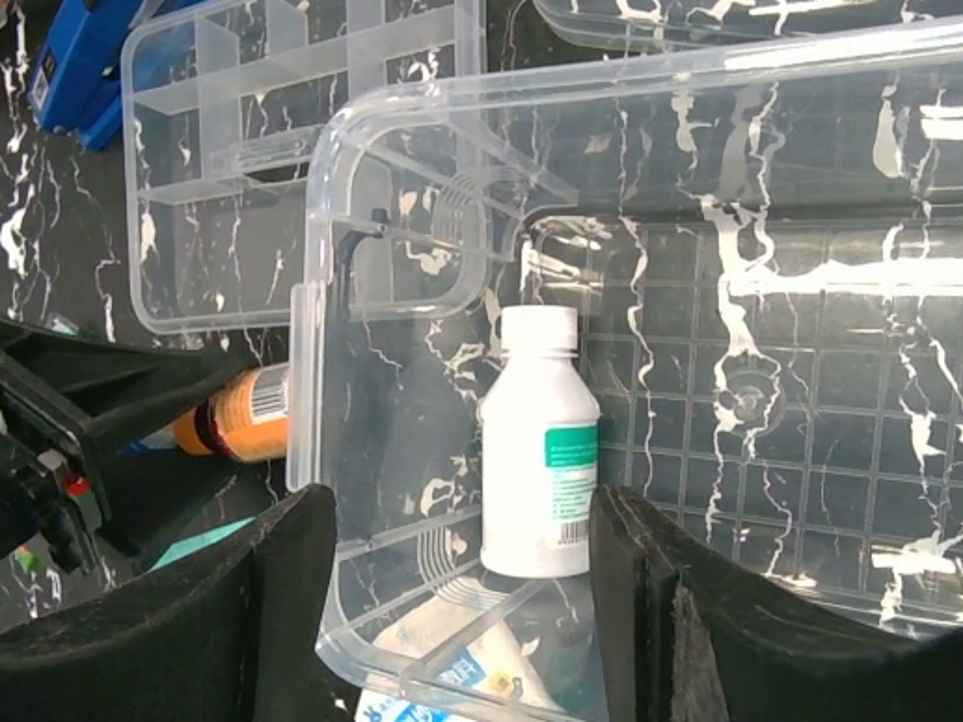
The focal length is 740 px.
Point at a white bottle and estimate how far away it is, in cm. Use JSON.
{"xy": [537, 443], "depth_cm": 26.4}
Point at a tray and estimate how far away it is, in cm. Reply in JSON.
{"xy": [278, 93], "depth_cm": 36.1}
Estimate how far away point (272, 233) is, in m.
0.37
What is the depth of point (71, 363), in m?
0.30
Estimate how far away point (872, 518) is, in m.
0.26
